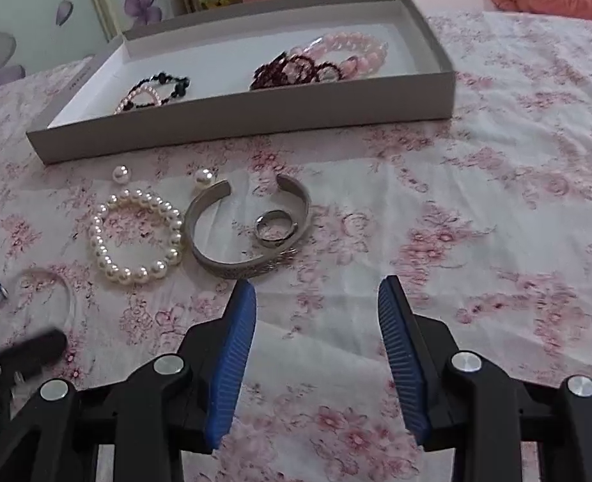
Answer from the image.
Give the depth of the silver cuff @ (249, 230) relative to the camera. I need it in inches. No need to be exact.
Its depth is about 8 inches.
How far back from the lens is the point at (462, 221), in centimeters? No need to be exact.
About 18 centimeters from the camera.
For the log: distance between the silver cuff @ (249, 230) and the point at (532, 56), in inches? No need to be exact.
Around 11 inches, point to point.
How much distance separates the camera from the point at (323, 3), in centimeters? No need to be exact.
Roughly 35 centimeters.
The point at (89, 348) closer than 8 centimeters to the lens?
No.
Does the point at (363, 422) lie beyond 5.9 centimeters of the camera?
Yes.
